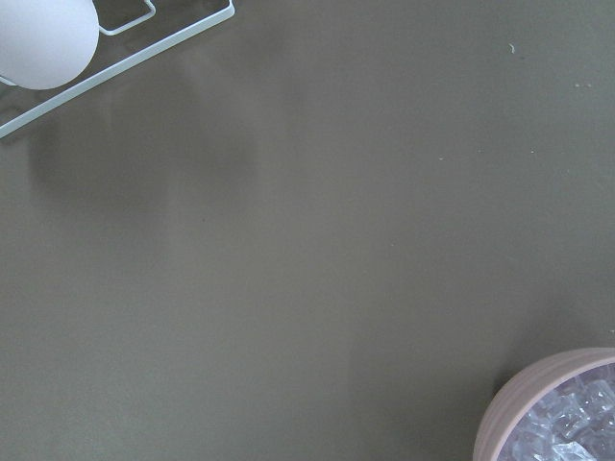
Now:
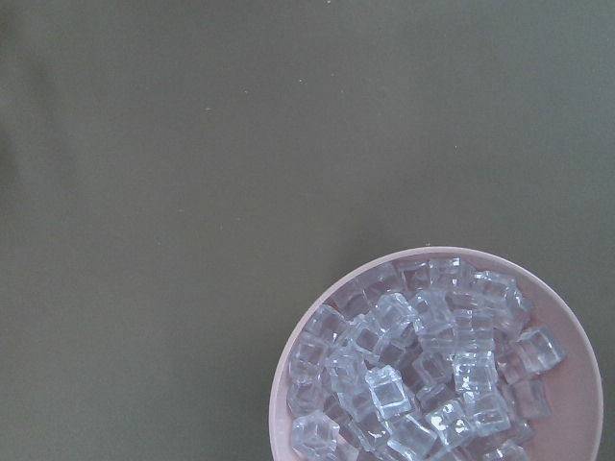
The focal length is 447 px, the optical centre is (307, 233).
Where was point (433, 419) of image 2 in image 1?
out of view
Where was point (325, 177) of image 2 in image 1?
[533, 246]
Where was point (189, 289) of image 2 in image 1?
[383, 320]
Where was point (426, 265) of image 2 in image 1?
out of view
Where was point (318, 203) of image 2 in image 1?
[521, 269]
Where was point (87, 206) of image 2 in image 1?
[310, 223]
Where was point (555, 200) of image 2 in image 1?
out of view
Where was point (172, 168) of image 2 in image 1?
[394, 206]
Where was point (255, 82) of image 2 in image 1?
[490, 143]
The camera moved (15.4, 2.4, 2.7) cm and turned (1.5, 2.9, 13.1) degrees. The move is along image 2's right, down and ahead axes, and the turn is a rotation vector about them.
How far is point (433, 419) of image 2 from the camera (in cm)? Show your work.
Same point in image 1: out of view, so can't triangulate
Depth by eye ≈ 30.4 cm
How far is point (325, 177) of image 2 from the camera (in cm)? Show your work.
Same point in image 1: (533, 246)
Lens distortion: small
Corrected for the turn = (533, 246) rotated by (-1.5, -2.9, -13.1) degrees = (504, 209)
Disparity in x = 504 − 325 = 179 px
Pixels from centre = 504 − 307 = 197 px
Depth = (focal length × move right − pixels from centre × move ahead) ÷ disparity = (447 × 15.4 − 197 × 2.7) ÷ 179 = (6883.8 − 531.9) ÷ 179 = 6351.9 ÷ 179 = 35.5 cm
